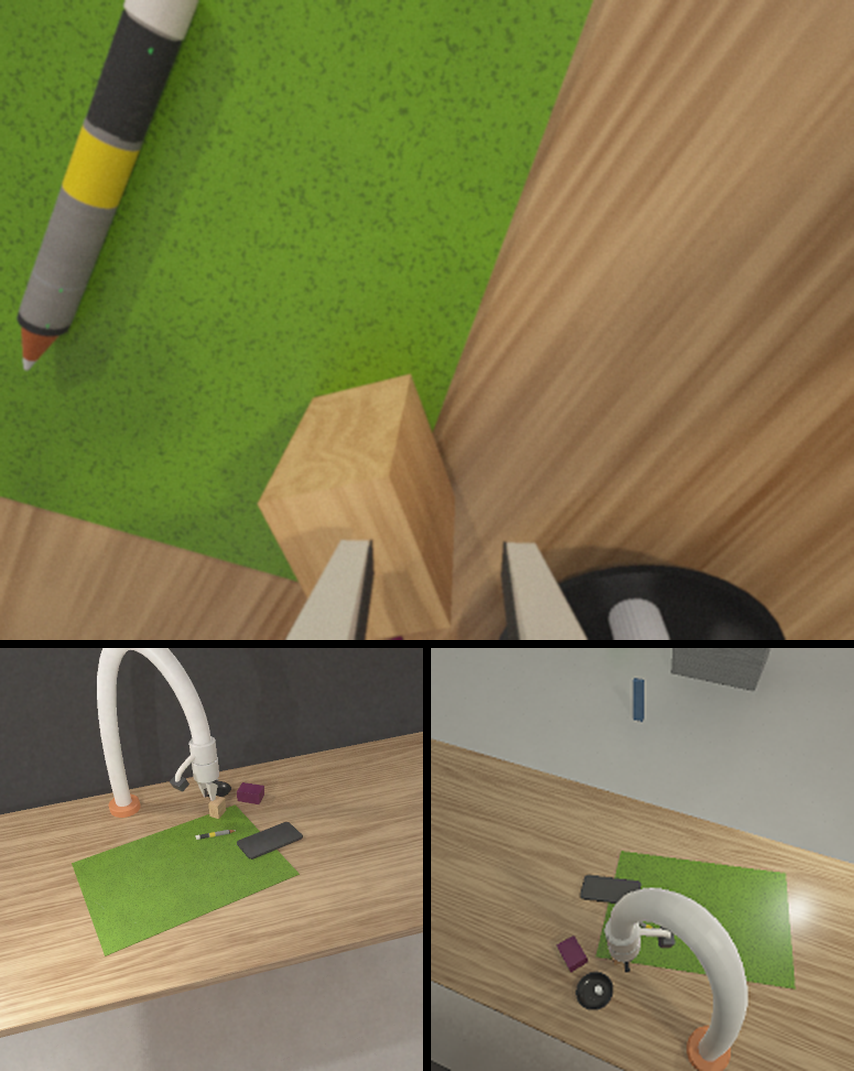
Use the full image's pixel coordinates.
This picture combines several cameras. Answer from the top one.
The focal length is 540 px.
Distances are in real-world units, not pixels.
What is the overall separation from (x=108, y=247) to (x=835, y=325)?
18.4cm

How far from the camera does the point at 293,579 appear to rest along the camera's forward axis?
177 millimetres

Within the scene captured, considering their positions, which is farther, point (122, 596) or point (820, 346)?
point (122, 596)

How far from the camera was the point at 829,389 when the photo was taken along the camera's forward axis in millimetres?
140

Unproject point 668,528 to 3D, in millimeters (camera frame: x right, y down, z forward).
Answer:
(72, 62, 161)

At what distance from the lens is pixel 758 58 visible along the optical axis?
0.113 meters

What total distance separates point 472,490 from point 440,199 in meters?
0.087

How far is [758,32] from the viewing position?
11.1cm

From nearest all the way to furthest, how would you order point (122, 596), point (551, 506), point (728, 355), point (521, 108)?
1. point (521, 108)
2. point (728, 355)
3. point (551, 506)
4. point (122, 596)

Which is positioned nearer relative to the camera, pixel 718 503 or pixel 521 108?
pixel 521 108

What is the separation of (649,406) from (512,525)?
0.056 meters

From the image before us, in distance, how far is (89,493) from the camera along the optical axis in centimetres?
16.9

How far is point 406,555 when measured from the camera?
0.371 feet

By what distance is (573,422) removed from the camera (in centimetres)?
15.0

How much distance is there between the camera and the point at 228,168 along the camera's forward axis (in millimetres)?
127

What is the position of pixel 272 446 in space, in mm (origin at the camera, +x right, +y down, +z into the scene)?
(-45, 37, 157)

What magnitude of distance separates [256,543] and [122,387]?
0.064 m
